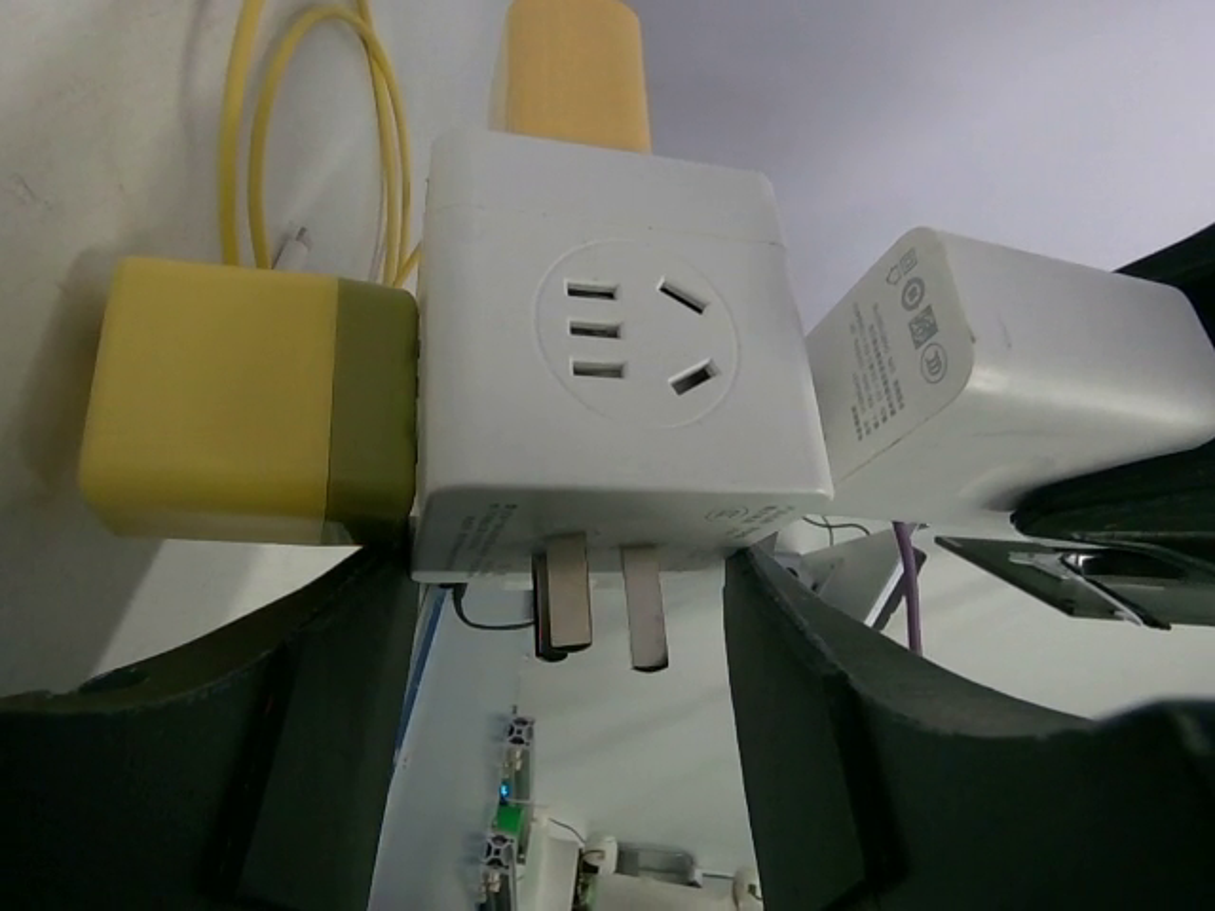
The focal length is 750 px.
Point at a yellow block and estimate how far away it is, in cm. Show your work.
Position in the image: (572, 74)
Opposite edges: (498, 75), (644, 75)
Apparent size = 644 - 498 = 146 px
Physical size ≈ 2.7 cm
Distance from the camera = focal length × physical size / apparent size = 750 × 2.7 / 146 = 13.9 cm
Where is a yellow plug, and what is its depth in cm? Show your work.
Position in the image: (251, 407)
Opposite edges: (242, 539), (263, 270)
Apparent size = √((263 - 242)² + (539 - 270)²) = 270 px
Physical size ≈ 3.9 cm
Distance from the camera = focal length × physical size / apparent size = 750 × 3.9 / 270 = 10.8 cm
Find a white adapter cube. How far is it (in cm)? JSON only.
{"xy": [617, 388], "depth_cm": 10.0}
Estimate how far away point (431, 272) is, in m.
0.102
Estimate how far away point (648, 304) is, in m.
0.106
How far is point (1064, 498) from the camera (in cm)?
13.2
